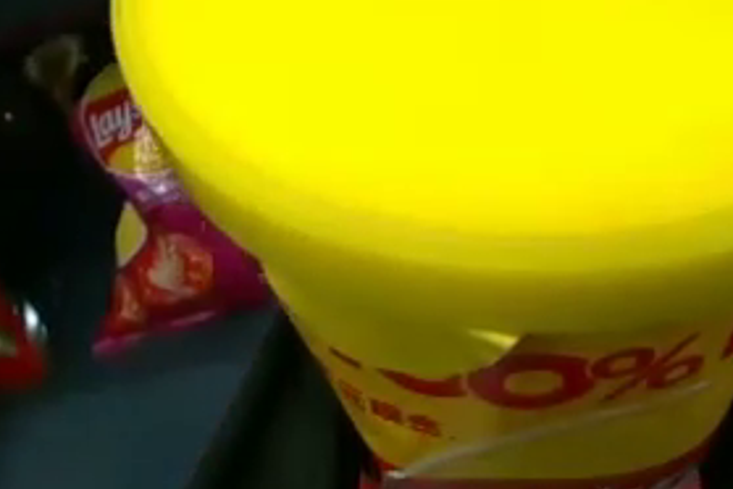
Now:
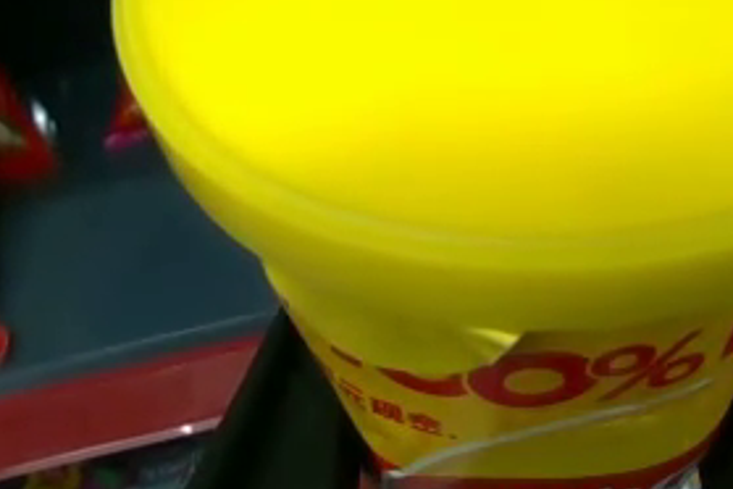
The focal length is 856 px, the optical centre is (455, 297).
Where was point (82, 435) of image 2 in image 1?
out of view
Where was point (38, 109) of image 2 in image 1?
[30, 313]
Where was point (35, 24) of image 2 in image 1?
[32, 231]
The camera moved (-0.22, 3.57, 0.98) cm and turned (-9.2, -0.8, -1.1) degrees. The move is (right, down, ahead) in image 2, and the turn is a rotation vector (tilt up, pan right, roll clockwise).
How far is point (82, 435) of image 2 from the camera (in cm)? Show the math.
In image 1: out of view, so can't triangulate
Depth by eye ≈ 37.8 cm
